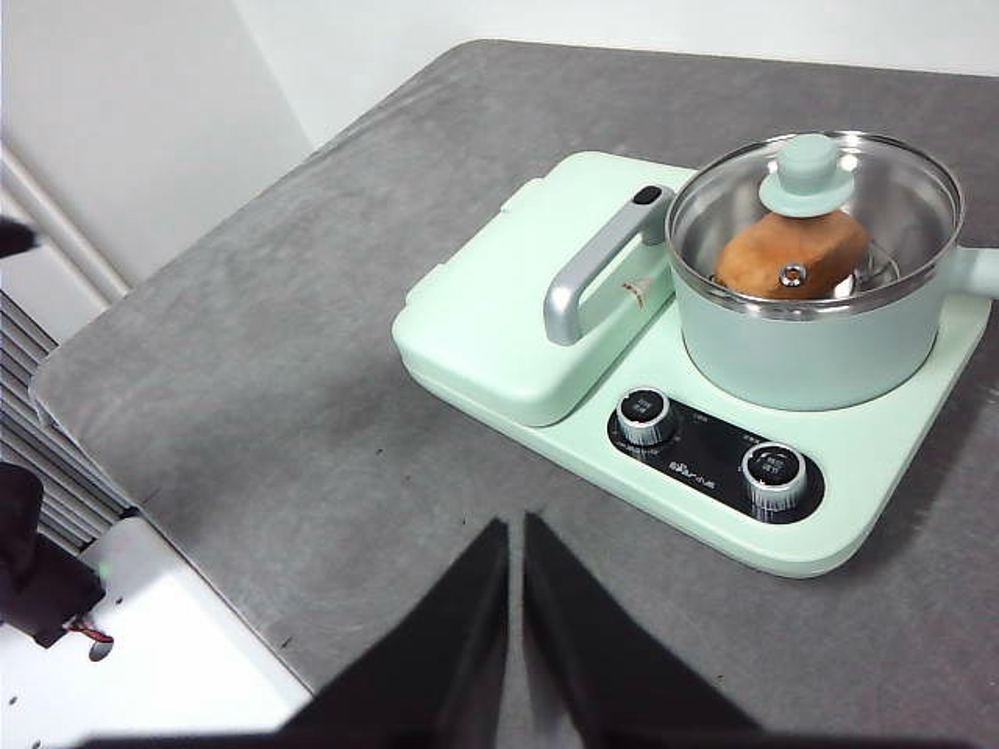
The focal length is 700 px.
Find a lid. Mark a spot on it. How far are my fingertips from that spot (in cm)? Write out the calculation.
Where the fingertips would meet: pixel (517, 541), depth ≈ 12.3 cm
Lid: pixel (814, 200), depth ≈ 38.4 cm
Ahead = object depth − fingertip depth = 38.4 − 12.3 = 26.1 cm
Right of the fingertips ≈ 16.3 cm
Down from the fingertips ≈ -12.3 cm
Total distance = √(ahead² + right² + down²) = √(26.1² + 16.3² + (-12.3)²) = 33.1 cm
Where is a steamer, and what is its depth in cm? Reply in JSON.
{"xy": [814, 353], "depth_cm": 38.4}
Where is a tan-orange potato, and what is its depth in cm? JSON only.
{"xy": [781, 248], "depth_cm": 40.0}
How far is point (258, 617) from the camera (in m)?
0.504
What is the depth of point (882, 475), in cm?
38.6
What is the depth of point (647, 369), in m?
0.481
